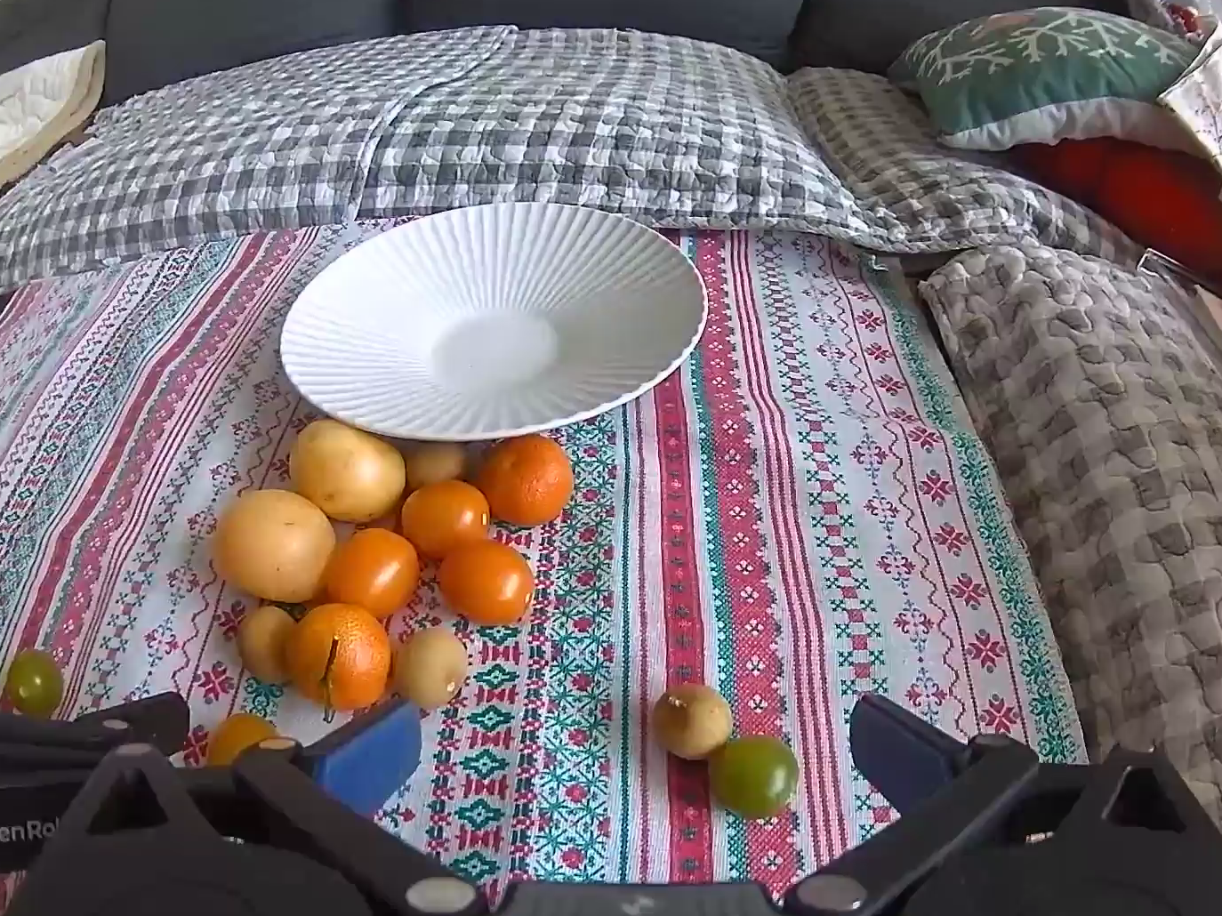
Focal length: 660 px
If a robot asked for the item further right, in the camera's view, chose wrongly, which did it take, the green tomato at pixel (755, 769) or the orange tomato at pixel (484, 581)?
[1] the green tomato
[2] the orange tomato
Answer: 2
Tapping the green tomato at pixel (755, 769) on its right side as the camera sees it: will that move the green tomato at pixel (755, 769) away from the orange tomato at pixel (484, 581)?
[1] no
[2] yes
Answer: 1
